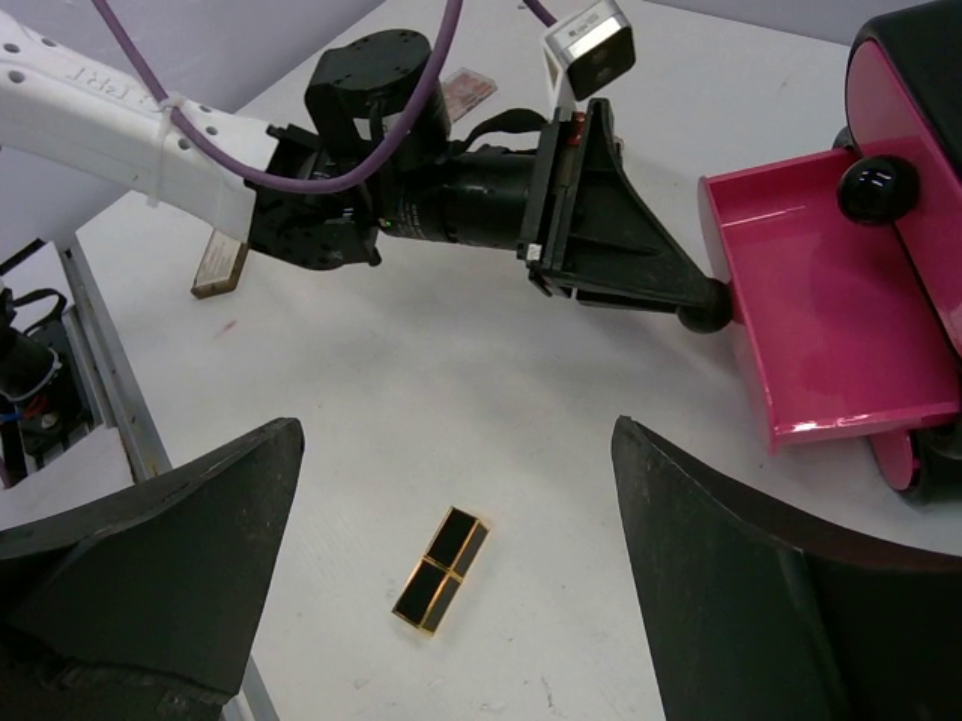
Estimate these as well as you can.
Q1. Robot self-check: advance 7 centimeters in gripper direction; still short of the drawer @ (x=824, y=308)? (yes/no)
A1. yes

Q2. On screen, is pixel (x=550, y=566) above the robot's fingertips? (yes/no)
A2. no

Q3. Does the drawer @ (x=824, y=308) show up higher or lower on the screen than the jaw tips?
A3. higher

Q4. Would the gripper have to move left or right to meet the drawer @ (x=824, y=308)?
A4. right

